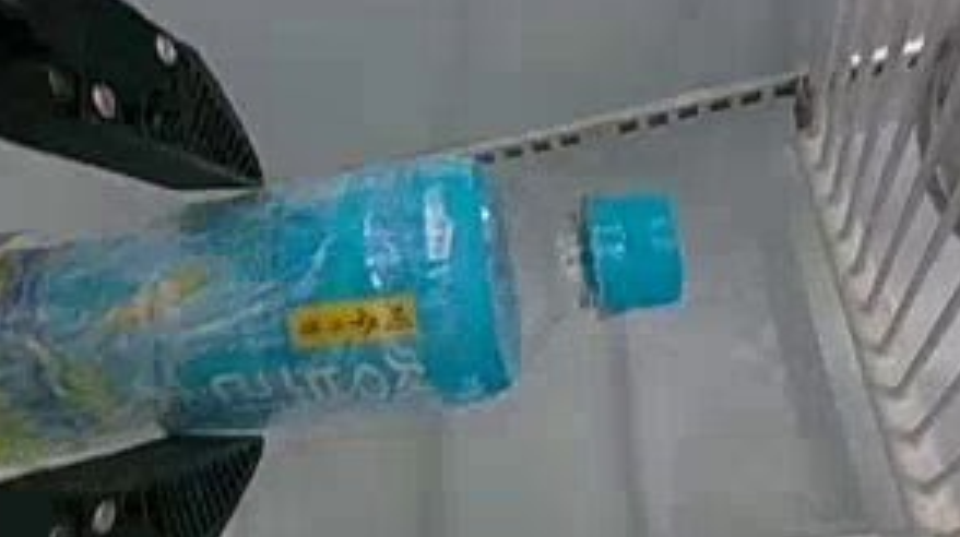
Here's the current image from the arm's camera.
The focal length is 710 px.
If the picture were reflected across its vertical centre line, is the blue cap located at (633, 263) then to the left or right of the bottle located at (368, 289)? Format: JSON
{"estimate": "left"}
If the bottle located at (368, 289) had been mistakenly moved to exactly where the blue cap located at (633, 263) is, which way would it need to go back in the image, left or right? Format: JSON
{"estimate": "left"}
